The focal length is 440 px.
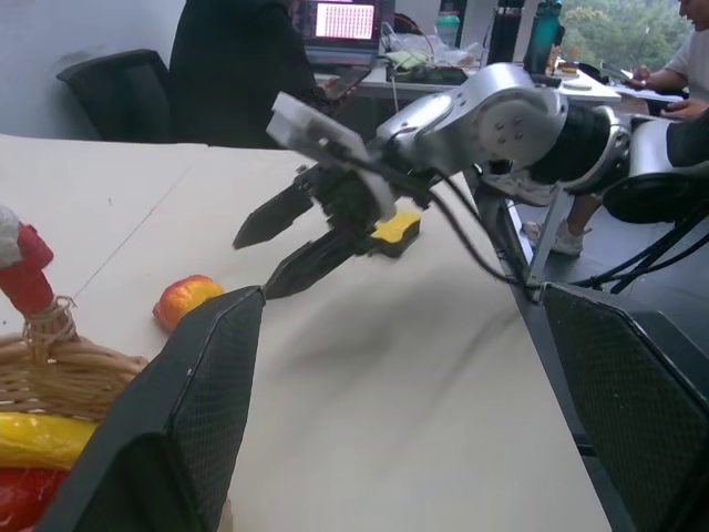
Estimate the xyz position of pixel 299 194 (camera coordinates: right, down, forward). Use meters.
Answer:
(-0.043, -0.058, 0.347)

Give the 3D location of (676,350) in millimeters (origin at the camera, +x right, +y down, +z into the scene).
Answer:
(49, 12, 65)

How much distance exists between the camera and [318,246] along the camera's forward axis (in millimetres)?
311

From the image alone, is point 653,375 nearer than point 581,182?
Yes

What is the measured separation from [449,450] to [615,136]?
24.8cm

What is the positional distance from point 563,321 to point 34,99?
1.038 metres

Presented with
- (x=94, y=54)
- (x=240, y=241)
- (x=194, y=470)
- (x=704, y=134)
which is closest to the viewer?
(x=194, y=470)

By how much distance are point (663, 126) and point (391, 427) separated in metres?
0.289

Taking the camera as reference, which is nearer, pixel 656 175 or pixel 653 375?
pixel 653 375

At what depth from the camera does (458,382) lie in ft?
1.077

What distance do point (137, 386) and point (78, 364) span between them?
0.190m

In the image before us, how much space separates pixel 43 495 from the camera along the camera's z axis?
207 mm

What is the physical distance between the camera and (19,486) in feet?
0.667

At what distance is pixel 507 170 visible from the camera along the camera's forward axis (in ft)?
1.074

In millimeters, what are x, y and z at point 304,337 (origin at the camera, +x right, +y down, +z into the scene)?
(-40, 56, 354)

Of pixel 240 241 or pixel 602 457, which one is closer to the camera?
pixel 602 457

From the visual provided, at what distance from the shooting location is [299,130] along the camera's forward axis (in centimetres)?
25.4

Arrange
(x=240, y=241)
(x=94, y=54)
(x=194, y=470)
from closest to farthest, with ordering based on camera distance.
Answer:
1. (x=194, y=470)
2. (x=240, y=241)
3. (x=94, y=54)

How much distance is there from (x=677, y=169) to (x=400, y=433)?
0.853 feet

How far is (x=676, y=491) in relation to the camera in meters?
0.061

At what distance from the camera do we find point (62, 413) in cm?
23.1

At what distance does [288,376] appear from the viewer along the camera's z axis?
322 millimetres

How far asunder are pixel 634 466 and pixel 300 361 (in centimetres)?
28.1
